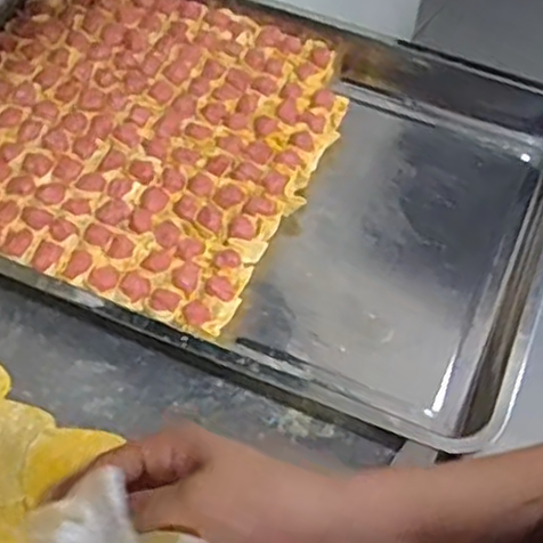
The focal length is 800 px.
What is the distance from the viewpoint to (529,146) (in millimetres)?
771

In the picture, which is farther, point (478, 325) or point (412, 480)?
point (478, 325)

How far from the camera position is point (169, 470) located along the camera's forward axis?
385 millimetres

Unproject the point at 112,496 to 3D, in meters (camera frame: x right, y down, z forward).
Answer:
(-0.069, 0.097, 0.340)

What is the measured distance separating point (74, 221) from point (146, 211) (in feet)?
0.20

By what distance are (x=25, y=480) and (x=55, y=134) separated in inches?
12.49

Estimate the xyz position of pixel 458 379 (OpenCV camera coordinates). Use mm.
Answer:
(153, 89, 652)

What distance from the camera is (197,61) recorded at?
31.17 inches

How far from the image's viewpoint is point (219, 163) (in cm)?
72.2

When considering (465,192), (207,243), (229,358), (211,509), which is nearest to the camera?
(211,509)

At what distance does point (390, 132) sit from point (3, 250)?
379mm

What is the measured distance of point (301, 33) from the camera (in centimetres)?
81.2

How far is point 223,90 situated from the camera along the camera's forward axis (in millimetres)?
769

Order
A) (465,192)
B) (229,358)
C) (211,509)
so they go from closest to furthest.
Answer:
(211,509), (229,358), (465,192)

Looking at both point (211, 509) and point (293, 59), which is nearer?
point (211, 509)

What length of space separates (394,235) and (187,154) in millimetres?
199

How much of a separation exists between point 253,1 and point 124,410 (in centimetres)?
44.3

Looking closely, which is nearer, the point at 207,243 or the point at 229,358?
the point at 229,358

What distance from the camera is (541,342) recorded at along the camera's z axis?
61.71 inches

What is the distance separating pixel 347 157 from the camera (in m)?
0.77

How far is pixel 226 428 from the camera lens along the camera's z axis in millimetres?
615

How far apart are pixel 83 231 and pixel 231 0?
312 mm

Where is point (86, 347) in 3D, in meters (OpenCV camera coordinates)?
(-0.151, 0.062, 0.648)
